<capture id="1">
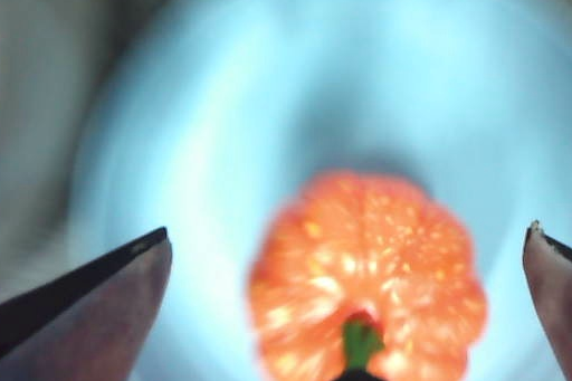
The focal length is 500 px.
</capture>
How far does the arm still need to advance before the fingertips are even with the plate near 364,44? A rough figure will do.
9 centimetres
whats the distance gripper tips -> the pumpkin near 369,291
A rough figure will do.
2 centimetres
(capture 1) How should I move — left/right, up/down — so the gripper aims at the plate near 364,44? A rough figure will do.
1 centimetre right and 4 centimetres up
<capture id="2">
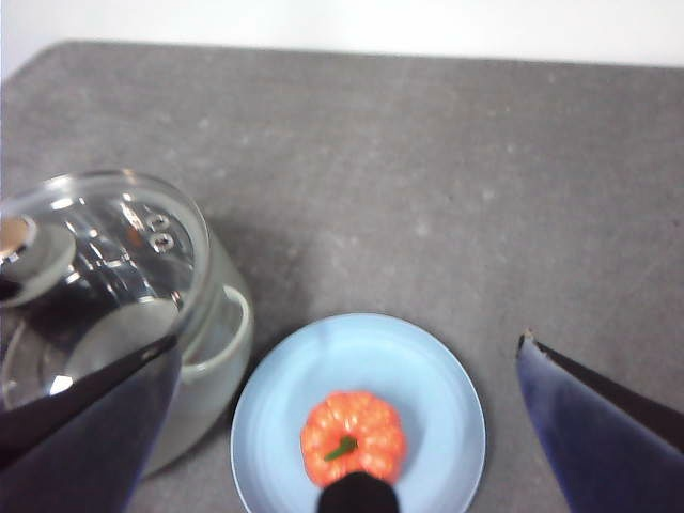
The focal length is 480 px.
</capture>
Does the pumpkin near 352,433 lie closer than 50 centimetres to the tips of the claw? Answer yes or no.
Yes
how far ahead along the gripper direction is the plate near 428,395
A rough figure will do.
22 centimetres
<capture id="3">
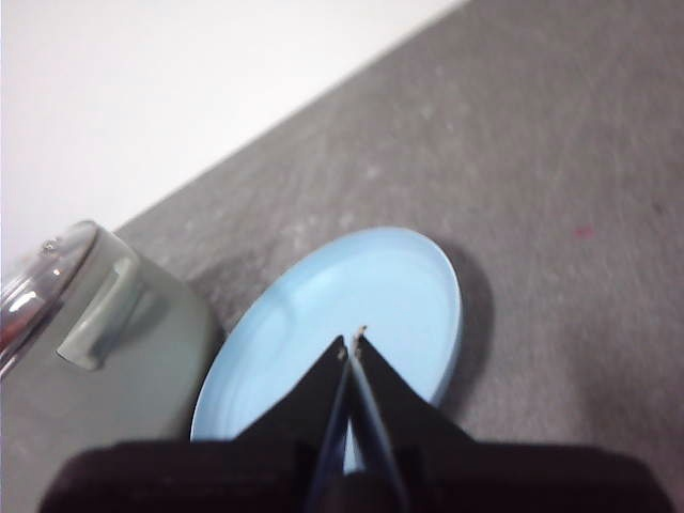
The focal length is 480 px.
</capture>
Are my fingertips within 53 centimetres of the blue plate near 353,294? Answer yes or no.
Yes
